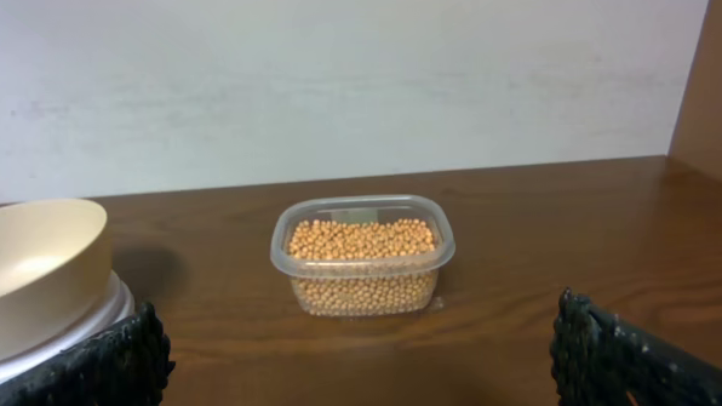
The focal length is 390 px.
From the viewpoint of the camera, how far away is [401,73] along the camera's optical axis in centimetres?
56.9

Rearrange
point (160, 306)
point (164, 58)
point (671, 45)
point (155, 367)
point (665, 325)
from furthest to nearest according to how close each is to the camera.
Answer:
point (671, 45) > point (164, 58) > point (160, 306) > point (665, 325) > point (155, 367)

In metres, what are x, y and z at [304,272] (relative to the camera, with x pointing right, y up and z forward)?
(-0.045, -0.055, 0.313)

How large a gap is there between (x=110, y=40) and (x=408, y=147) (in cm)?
44.5

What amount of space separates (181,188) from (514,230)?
0.49 meters

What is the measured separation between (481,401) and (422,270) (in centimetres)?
10.1

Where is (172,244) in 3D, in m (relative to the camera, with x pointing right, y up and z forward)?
(-0.235, -0.051, 0.484)

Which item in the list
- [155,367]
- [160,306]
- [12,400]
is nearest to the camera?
[12,400]

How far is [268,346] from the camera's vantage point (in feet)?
1.10

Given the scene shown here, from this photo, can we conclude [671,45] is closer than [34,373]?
No

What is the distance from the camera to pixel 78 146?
0.57m

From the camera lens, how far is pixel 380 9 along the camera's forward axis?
20.78 inches

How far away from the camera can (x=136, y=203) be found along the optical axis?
0.60m

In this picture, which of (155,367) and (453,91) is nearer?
(155,367)

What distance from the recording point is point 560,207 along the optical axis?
52.3cm

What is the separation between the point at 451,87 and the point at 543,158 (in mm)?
204

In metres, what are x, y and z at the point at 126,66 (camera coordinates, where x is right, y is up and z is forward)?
(-0.324, 0.189, 0.529)

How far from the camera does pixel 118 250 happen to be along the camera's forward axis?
47.9 centimetres

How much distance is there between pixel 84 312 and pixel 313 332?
18.4 cm

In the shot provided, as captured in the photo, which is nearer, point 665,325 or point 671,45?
point 665,325

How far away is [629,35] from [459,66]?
0.823 ft

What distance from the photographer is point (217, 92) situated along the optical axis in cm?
55.7

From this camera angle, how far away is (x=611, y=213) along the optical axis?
1.657 feet
